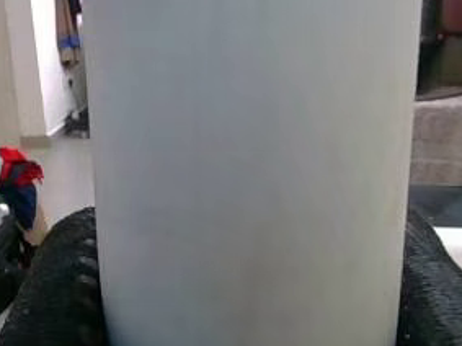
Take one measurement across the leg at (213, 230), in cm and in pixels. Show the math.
Physical size: about 3.0 cm
Endpoints: (100, 230), (404, 230)
Size in the image = 404 - 100 = 304 px
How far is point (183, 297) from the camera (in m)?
0.062
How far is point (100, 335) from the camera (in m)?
0.070
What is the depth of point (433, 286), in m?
0.069
